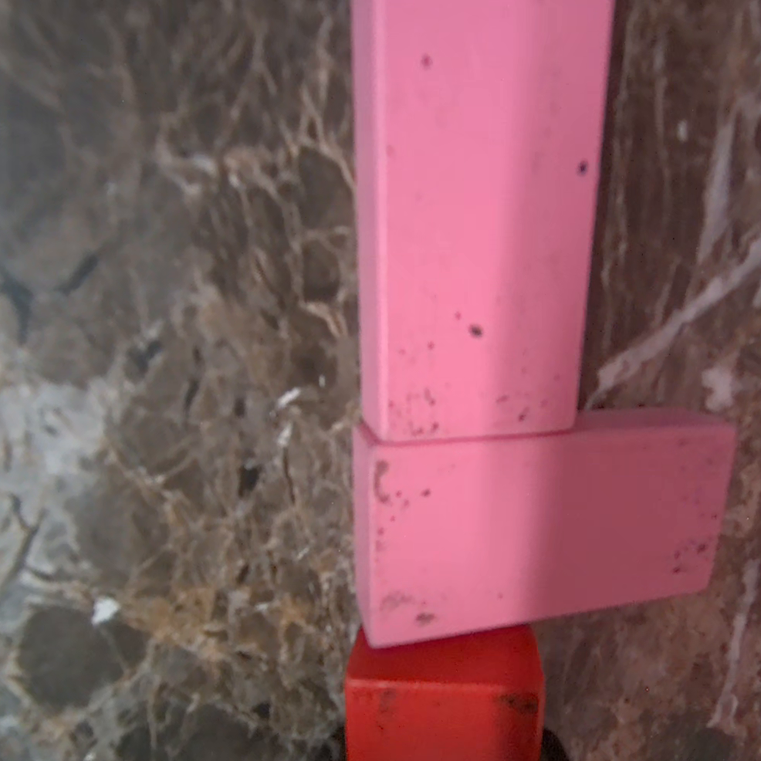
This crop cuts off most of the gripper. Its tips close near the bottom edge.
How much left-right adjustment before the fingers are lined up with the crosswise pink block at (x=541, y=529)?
Maybe 0.6 in to the right.

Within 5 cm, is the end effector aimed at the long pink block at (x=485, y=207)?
nope

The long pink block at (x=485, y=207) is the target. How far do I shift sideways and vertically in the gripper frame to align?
Go 0.2 in to the right and 3.3 in up.

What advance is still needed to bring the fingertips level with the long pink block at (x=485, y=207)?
Roughly 0.3 in.

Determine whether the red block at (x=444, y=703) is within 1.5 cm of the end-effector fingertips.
nope

